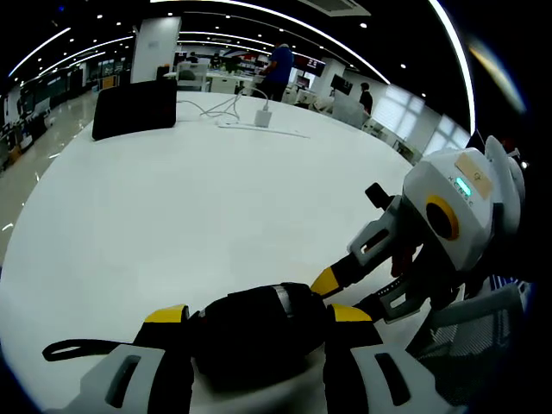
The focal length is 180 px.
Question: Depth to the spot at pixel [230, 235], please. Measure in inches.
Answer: 7.9 inches

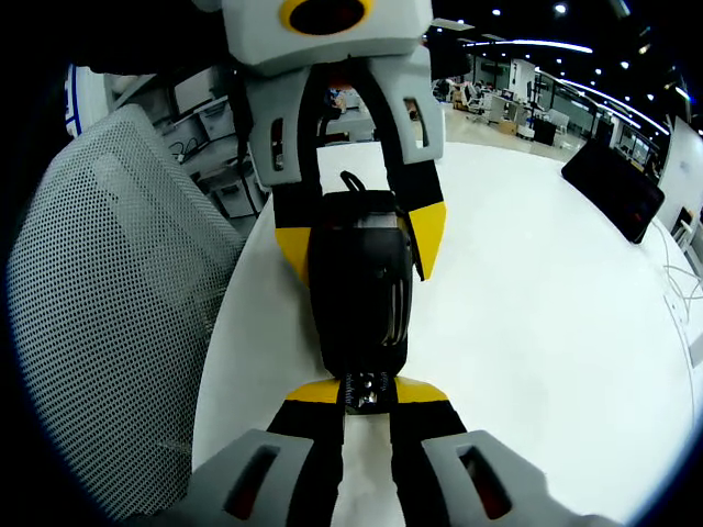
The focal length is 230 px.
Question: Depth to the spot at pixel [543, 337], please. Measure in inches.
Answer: 5.1 inches

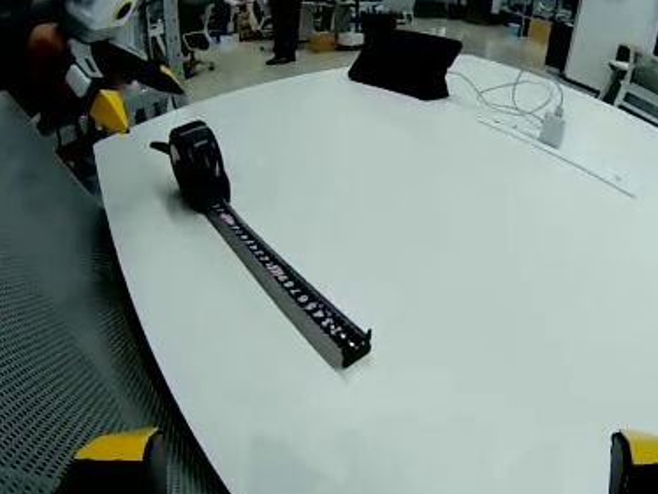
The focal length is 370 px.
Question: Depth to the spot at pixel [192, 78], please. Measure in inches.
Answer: 145.7 inches

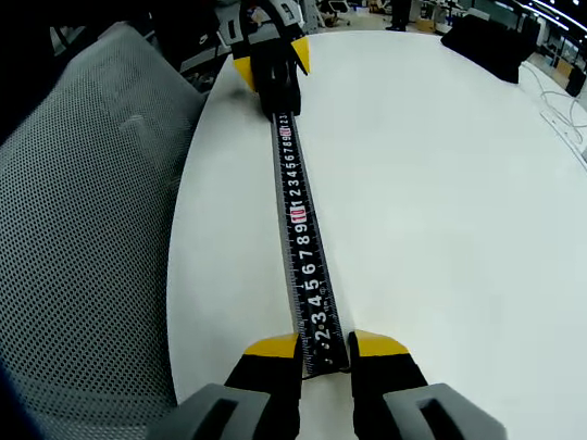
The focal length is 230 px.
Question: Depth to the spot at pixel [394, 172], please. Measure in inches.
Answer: 7.0 inches

